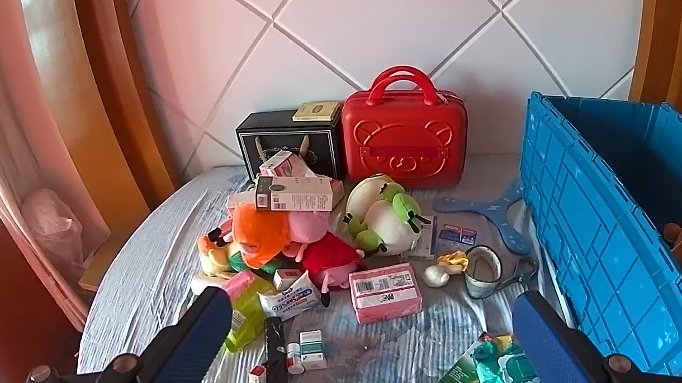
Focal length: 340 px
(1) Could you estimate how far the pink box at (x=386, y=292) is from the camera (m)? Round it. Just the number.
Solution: 0.59
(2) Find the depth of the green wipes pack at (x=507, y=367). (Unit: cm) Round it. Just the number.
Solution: 43
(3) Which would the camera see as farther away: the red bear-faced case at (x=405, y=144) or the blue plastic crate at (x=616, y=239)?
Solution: red bear-faced case
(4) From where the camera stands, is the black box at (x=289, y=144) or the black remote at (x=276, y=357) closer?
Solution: black remote
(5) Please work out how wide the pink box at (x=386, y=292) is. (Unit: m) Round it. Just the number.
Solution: 0.12
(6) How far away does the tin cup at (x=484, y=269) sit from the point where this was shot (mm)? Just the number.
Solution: 653
